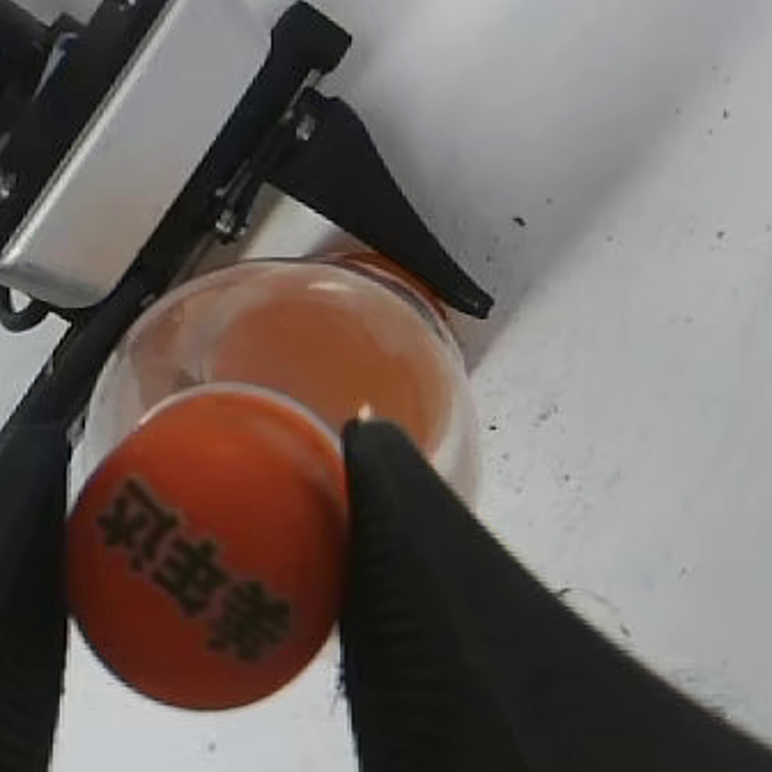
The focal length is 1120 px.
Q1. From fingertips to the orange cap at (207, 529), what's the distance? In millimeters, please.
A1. 11 mm.

